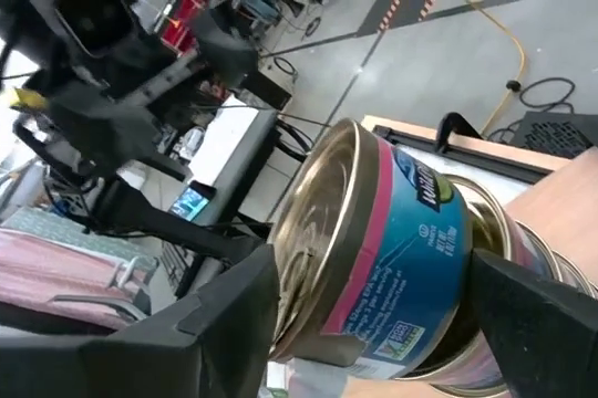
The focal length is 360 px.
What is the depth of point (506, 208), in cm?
31.9
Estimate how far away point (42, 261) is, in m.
3.301
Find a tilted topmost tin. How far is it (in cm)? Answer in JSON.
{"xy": [364, 254], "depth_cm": 9.3}
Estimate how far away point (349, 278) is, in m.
0.093
